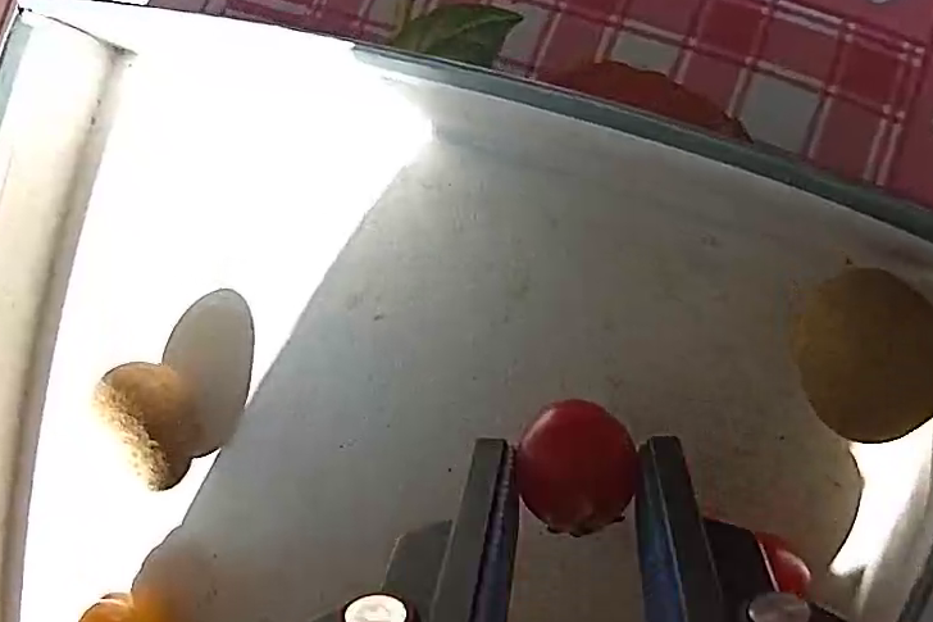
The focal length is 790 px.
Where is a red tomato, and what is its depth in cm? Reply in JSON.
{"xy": [573, 470], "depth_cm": 11.6}
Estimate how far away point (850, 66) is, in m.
0.14
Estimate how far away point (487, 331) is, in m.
0.14
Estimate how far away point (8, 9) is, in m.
0.17
